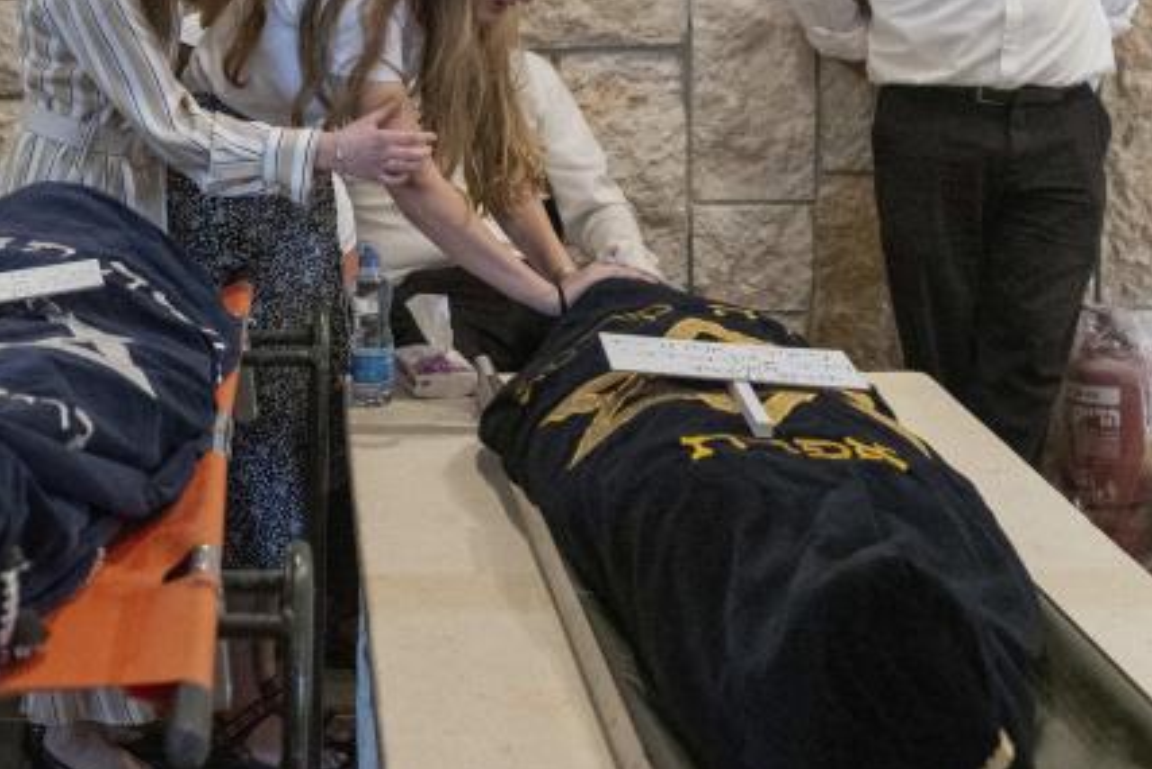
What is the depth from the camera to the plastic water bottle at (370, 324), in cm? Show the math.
Edges: (373, 248), (372, 406)
Real span across the view ≈ 22.6 cm
Span in pixels = sqrt((373 - 372)^2 + (406 - 248)^2) = 158 px
Focal length ≈ 2560 px
Distance = focal length * real span / span in pixels = 2560 * 22.6 / 158 = 366.2 cm
